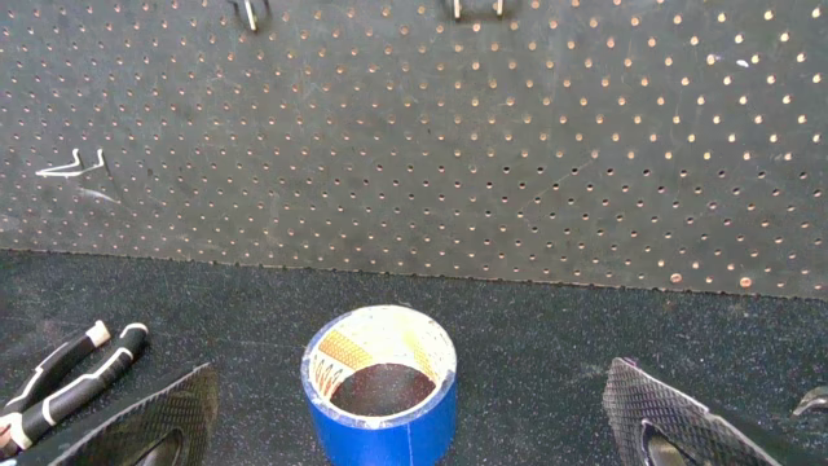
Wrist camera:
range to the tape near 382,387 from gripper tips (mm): 203
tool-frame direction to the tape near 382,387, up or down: down
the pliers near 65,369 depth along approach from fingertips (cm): 14.8
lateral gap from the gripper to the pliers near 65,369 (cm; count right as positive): -25.8
